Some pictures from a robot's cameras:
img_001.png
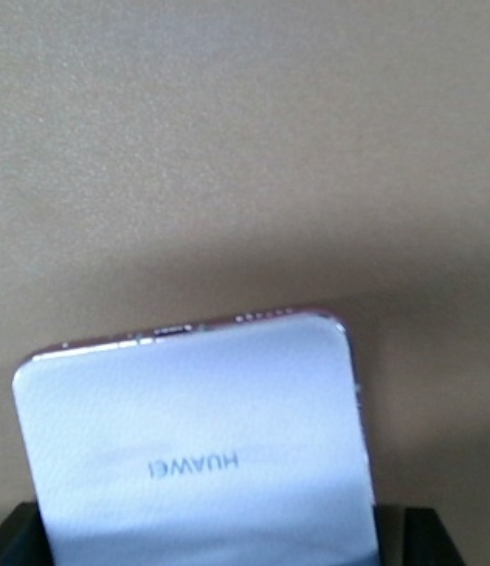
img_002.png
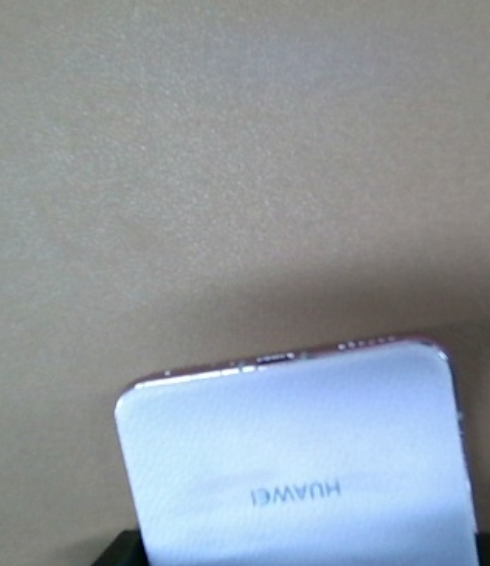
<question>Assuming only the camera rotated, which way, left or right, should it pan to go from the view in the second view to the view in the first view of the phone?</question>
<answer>Right</answer>
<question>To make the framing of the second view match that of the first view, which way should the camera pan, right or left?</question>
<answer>Right</answer>
